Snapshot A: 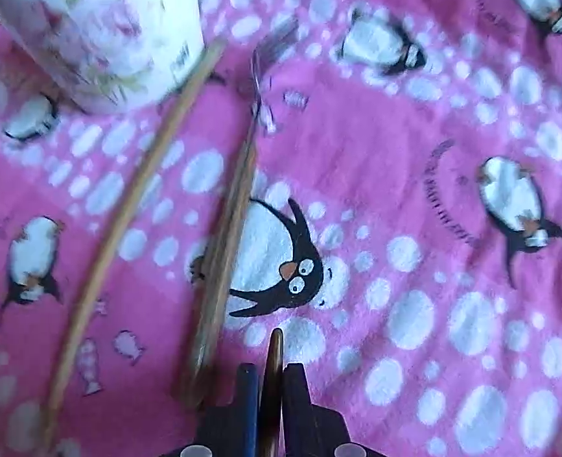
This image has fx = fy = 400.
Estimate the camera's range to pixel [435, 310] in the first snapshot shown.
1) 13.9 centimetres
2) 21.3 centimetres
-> 1)
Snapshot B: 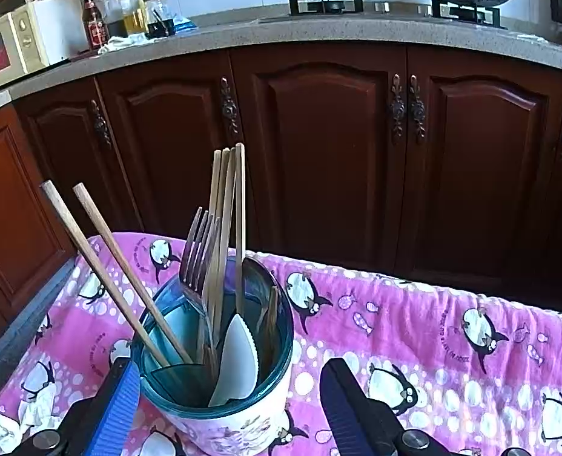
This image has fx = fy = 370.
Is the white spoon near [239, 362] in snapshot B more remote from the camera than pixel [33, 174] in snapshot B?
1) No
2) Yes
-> 1)
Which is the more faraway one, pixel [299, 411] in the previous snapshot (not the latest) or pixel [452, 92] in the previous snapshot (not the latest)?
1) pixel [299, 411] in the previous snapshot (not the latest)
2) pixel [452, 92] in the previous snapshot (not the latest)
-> 2)
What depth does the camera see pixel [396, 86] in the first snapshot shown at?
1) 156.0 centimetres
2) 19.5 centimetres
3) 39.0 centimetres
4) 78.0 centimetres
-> 2)
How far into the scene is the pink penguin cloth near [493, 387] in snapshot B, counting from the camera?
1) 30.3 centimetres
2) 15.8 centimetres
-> 1)
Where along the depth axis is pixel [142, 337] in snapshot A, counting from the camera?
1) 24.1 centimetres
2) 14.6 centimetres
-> 2)
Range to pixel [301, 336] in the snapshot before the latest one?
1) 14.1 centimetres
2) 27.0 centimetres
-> 1)
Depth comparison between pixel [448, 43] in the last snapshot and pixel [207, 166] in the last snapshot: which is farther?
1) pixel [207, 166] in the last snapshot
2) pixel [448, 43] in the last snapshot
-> 1)
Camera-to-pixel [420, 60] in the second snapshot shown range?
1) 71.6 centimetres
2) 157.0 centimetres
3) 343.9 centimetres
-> 1)
